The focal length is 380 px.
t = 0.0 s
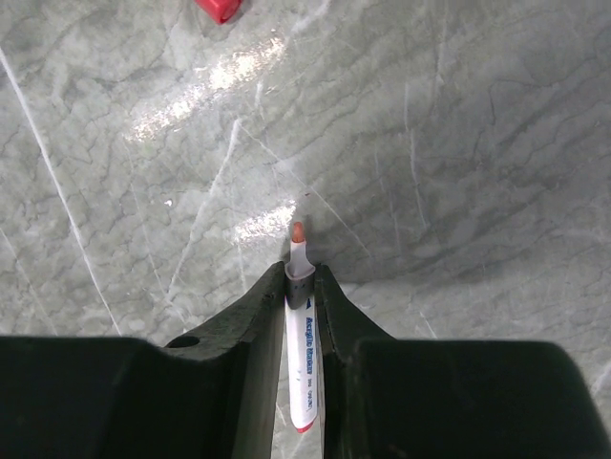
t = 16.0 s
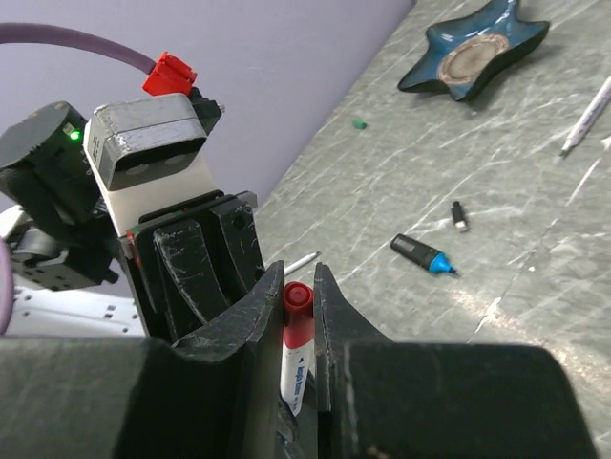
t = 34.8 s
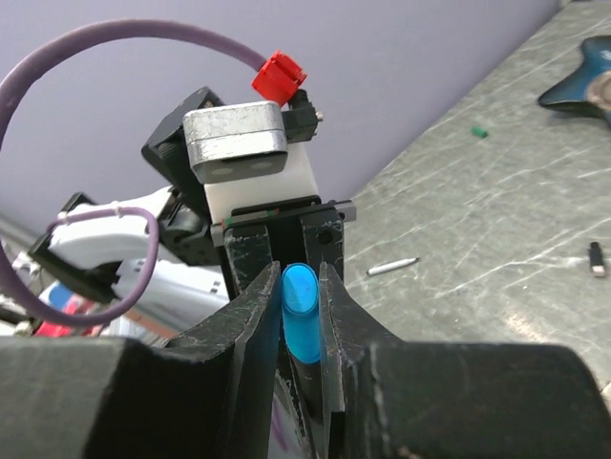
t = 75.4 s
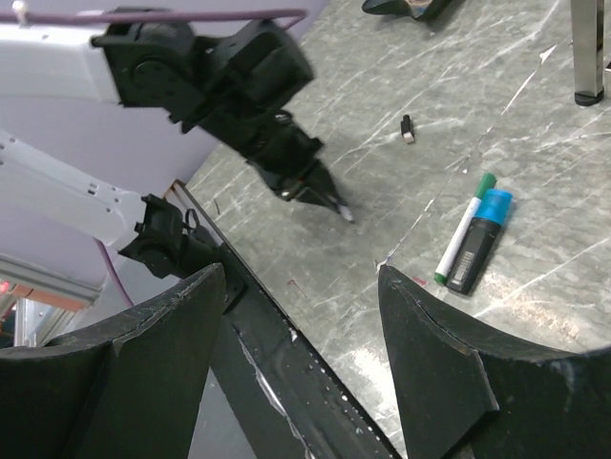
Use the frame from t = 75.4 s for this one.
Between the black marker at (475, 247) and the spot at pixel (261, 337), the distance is 27.4 cm.
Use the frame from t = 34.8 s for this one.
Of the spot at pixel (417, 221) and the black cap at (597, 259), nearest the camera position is the black cap at (597, 259).
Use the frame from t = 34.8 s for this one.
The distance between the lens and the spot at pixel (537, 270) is 45.2 cm.
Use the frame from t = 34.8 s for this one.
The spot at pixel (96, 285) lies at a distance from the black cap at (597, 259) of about 57.6 cm.
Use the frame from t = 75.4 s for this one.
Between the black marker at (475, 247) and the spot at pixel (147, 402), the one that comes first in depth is the spot at pixel (147, 402).
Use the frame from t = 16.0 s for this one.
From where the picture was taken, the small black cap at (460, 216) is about 44.5 cm away.
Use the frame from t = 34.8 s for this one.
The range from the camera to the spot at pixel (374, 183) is 74.5 cm.
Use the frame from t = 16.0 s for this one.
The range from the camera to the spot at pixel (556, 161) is 41.3 cm.
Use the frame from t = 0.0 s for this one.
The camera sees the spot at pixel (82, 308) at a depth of 18.6 cm.
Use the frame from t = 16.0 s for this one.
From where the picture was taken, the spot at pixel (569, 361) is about 31.4 cm away.
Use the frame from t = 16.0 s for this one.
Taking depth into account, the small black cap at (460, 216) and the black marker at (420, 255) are 6.7 cm apart.
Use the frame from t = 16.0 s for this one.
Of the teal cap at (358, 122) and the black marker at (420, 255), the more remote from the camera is the teal cap.
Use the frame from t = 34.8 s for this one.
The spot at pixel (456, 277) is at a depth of 51.2 cm.
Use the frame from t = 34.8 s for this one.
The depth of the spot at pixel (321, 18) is 61.9 cm.
